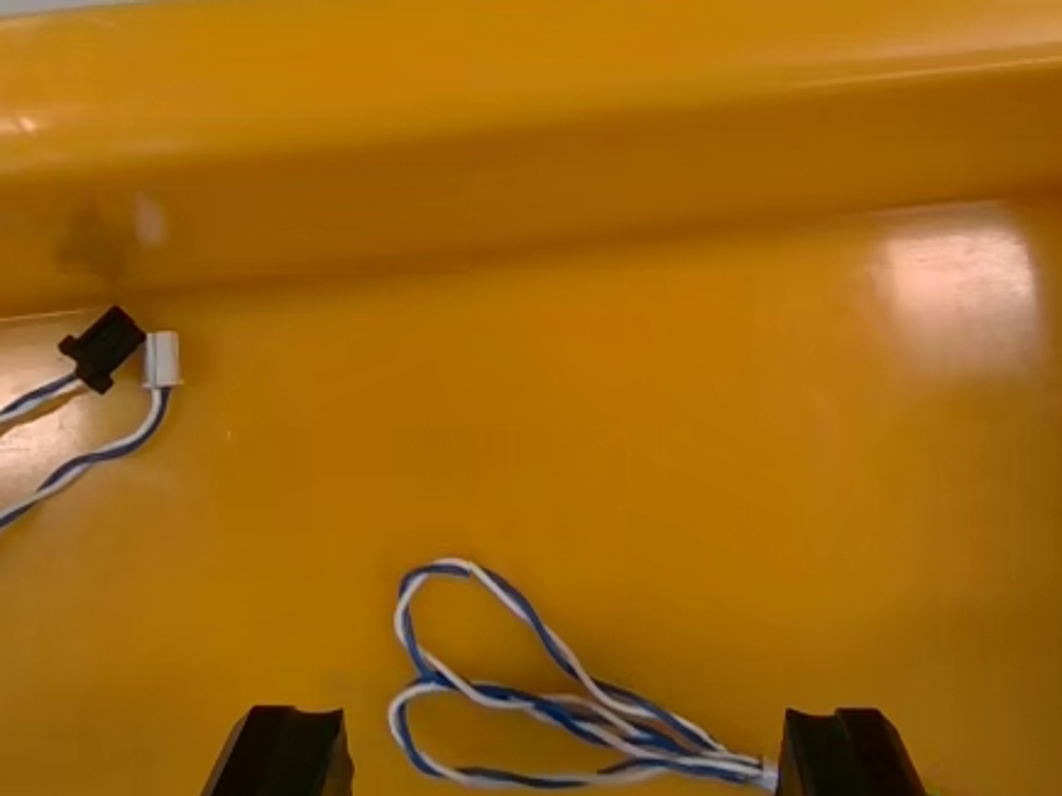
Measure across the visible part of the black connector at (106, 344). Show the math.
Actual size: about 1.1 cm
Edge pixels: (75, 376), (132, 319)
Apparent size = sqrt((132 - 75)^2 + (376 - 319)^2) = 81 px
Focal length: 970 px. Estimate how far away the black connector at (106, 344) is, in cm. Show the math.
Distance = focal length * actual size / apparent size = 970 * 1.1 / 81 = 13.2 cm
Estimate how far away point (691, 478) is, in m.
0.150
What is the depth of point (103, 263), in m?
0.122
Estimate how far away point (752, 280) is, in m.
0.154
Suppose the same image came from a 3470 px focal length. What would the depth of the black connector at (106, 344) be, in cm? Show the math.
Distance = focal length * actual size / apparent size = 3470 * 1.1 / 81 = 47.1 cm
